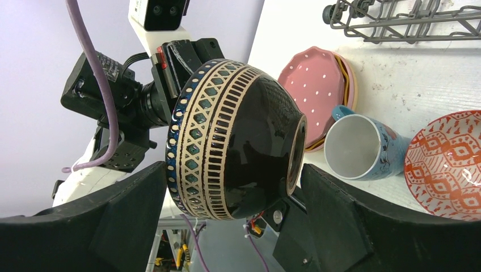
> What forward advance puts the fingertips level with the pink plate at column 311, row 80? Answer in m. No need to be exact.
0.29
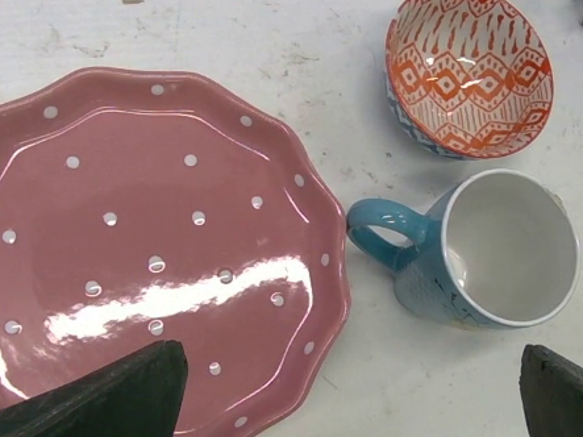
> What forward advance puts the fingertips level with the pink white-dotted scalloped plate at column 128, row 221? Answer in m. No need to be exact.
0.12
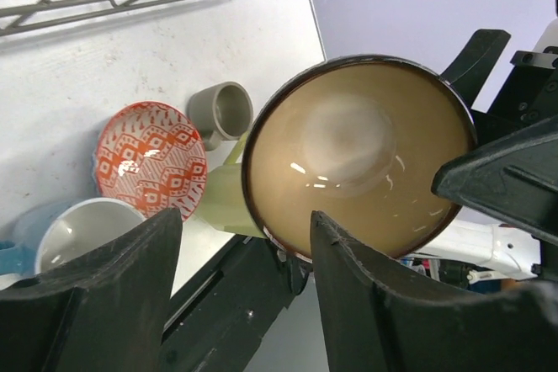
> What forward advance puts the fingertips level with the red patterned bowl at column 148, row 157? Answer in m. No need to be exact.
0.17
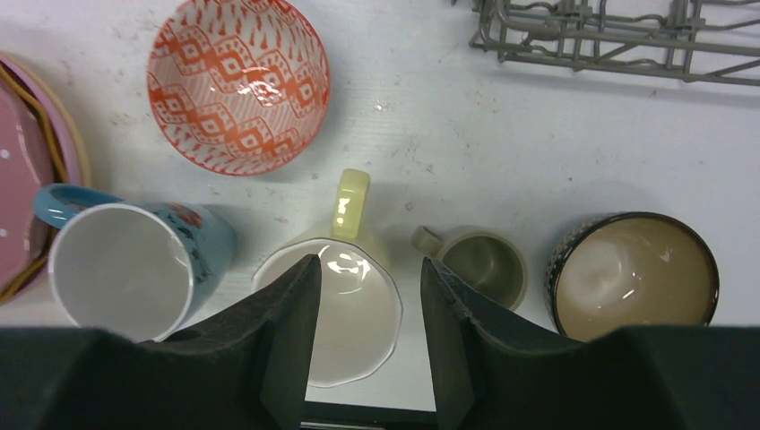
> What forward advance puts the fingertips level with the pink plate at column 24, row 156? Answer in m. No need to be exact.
0.11
